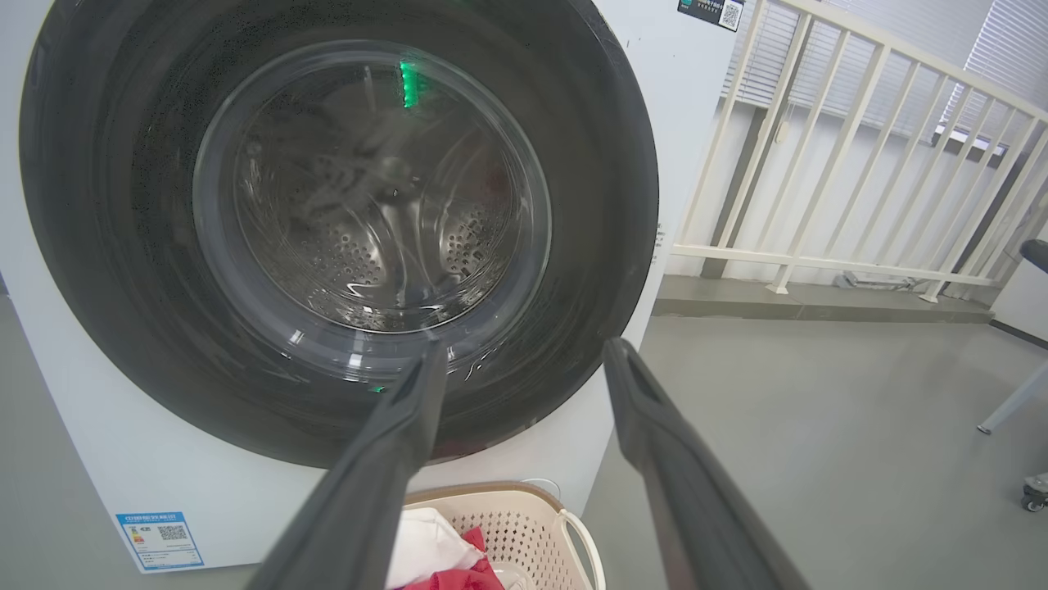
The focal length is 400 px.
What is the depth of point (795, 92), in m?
1.466
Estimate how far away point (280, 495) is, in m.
0.474
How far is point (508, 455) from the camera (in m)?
0.546
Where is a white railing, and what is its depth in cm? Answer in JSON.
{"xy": [911, 193], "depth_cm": 184.9}
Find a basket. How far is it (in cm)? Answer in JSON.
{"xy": [521, 519], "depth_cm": 57.1}
